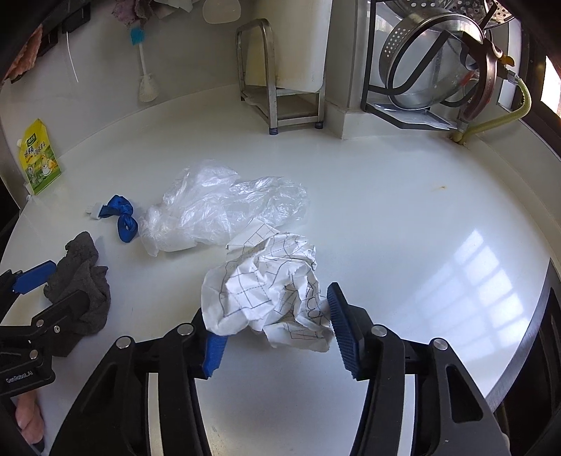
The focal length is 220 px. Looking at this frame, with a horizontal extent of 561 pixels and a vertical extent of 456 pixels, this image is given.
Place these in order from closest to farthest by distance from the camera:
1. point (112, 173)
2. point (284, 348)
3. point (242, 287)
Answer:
point (242, 287), point (284, 348), point (112, 173)

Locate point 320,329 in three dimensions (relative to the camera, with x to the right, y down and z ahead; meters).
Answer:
(0.018, 0.042, 0.094)

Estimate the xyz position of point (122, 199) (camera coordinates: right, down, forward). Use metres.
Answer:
(-0.163, -0.041, 0.174)

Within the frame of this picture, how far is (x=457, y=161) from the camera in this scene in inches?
10.01

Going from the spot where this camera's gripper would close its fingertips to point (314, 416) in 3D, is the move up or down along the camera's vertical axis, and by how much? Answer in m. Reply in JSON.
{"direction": "down", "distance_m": 0.061}

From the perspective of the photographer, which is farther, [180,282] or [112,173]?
[112,173]

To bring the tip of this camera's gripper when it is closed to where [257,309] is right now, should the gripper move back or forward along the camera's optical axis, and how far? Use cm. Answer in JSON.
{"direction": "back", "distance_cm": 4.6}

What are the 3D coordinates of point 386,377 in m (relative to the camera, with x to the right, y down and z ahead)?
(0.033, 0.043, 0.051)

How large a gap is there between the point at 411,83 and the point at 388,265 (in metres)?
0.19

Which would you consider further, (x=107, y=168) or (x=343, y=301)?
(x=107, y=168)

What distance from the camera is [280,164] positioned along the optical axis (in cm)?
22.4

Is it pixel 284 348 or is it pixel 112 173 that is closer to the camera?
pixel 284 348

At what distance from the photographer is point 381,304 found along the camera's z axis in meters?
0.13

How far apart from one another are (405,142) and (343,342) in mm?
320

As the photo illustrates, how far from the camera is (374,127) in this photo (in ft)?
0.84

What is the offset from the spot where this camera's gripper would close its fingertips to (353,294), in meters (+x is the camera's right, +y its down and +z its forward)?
(0.046, 0.000, 0.005)

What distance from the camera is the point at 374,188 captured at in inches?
7.82

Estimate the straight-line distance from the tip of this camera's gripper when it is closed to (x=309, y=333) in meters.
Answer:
0.04

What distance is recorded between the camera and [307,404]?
0.09 m

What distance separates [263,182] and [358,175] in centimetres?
10.4

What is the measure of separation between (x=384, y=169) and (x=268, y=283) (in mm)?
206

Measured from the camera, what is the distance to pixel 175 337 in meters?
0.07

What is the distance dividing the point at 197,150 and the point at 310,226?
19.2 cm

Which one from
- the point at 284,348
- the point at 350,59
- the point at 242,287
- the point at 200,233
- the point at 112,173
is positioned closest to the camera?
the point at 242,287

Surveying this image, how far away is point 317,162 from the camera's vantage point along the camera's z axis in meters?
0.23

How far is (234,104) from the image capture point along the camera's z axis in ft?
1.22

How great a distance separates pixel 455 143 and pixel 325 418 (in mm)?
490
